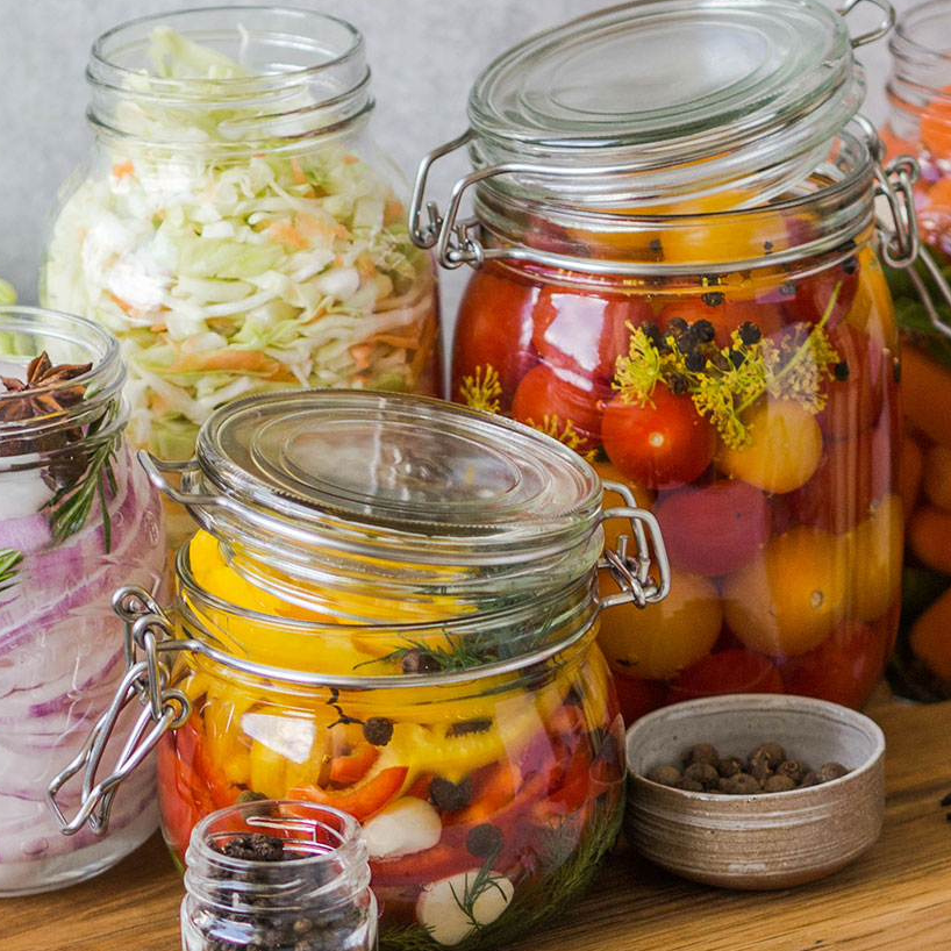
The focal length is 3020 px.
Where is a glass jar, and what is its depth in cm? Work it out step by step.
Position in the image: (703, 317)
Opposite edges: (630, 9), (784, 686)
Size in pixels = √((784 - 630)² + (686 - 9)²) = 694 px
Physical size ≈ 19.7 cm
Distance = focal length · physical size / size in pixels = 3020 · 19.7 / 694 = 85.7 cm
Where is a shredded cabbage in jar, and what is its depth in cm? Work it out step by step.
Position in the image: (240, 257)
Opposite edges: (87, 172), (436, 369)
Size in pixels = √((436 - 87)² + (369 - 172)²) = 401 px
Physical size ≈ 11.5 cm
Distance = focal length · physical size / size in pixels = 3020 · 11.5 / 401 = 86.6 cm
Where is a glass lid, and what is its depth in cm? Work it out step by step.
Position in the image: (395, 478)
Opposite edges: (199, 448), (596, 505)
Size in pixels = √((596 - 199)² + (505 - 448)²) = 401 px
Physical size ≈ 10.6 cm
Distance = focal length · physical size / size in pixels = 3020 · 10.6 / 401 = 79.8 cm
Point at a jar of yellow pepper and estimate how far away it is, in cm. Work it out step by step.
Position in the image: (391, 650)
Opposite edges: (208, 422), (583, 887)
Size in pixels = √((583 - 208)² + (887 - 422)²) = 597 px
Physical size ≈ 15.4 cm
Distance = focal length · physical size / size in pixels = 3020 · 15.4 / 597 = 77.9 cm
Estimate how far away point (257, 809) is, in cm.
76.6
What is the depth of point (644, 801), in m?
0.825
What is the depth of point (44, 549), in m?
0.807
